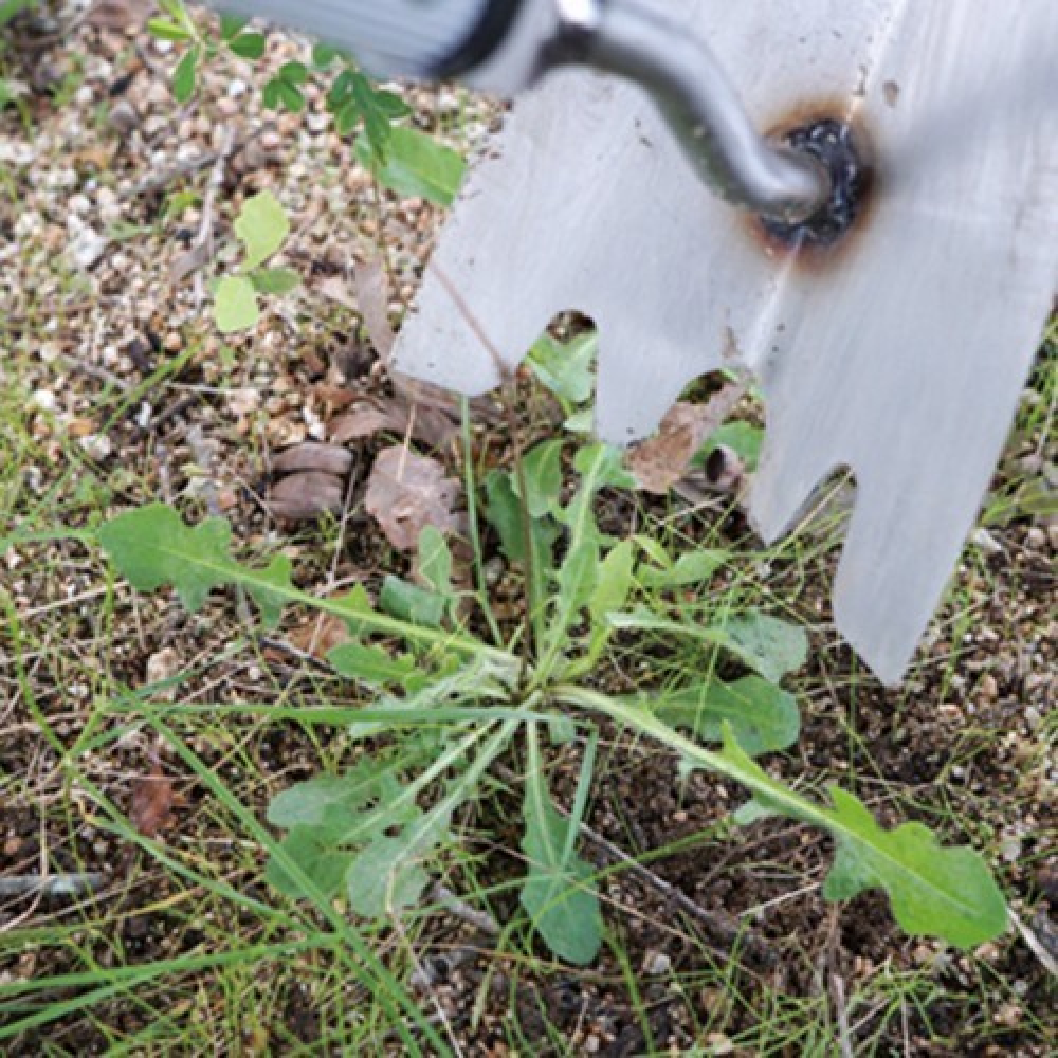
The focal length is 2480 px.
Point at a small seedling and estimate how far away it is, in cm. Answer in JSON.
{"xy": [252, 269], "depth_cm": 73.4}
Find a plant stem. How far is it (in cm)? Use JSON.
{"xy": [477, 525], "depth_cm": 69.8}
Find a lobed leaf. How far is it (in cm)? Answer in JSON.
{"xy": [735, 709], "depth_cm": 64.4}
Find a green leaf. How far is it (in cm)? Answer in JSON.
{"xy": [862, 843], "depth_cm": 60.0}
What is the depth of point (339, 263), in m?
0.75
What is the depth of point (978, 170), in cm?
56.7
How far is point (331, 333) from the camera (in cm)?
73.6
